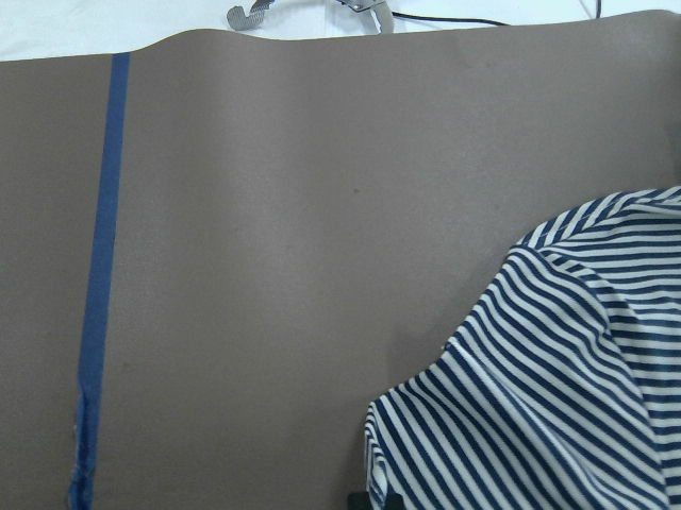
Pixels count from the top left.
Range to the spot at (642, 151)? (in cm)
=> About 27.1 centimetres
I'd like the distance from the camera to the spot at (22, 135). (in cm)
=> About 25.9 centimetres
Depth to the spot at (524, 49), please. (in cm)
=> About 30.8 centimetres
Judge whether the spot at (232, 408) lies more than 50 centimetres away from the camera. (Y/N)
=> N
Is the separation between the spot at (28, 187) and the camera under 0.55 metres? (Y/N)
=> Y
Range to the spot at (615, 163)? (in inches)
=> About 10.5 inches
